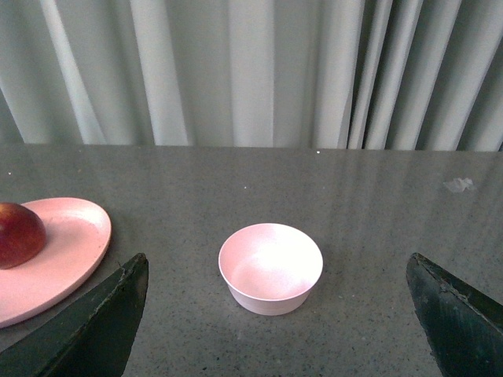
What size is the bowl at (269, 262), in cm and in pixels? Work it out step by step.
Real size ≈ 12.3 cm
Edges: (236, 232), (304, 300)
Size in the image = √((304 - 236)² + (300 - 232)²) = 96 px
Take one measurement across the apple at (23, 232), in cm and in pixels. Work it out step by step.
Real size ≈ 7.6 cm
Edges: (23, 206), (23, 262)
Size in the image = 262 - 206 = 56 px
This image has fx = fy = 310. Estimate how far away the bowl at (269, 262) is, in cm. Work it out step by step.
Distance from the camera = focal length · real size / size in the image = 310 · 12.3 / 96 = 39.7 cm
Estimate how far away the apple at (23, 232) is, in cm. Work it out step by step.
Distance from the camera = focal length · real size / size in the image = 310 · 7.6 / 56 = 42.1 cm
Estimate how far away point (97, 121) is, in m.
0.71
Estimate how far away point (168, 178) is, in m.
0.62
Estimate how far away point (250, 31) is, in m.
0.59
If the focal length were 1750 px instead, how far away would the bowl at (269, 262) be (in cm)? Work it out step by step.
Distance from the camera = focal length · real size / size in the image = 1750 · 12.3 / 96 = 224.2 cm
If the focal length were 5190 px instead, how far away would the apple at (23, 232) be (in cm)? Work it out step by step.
Distance from the camera = focal length · real size / size in the image = 5190 · 7.6 / 56 = 704.4 cm
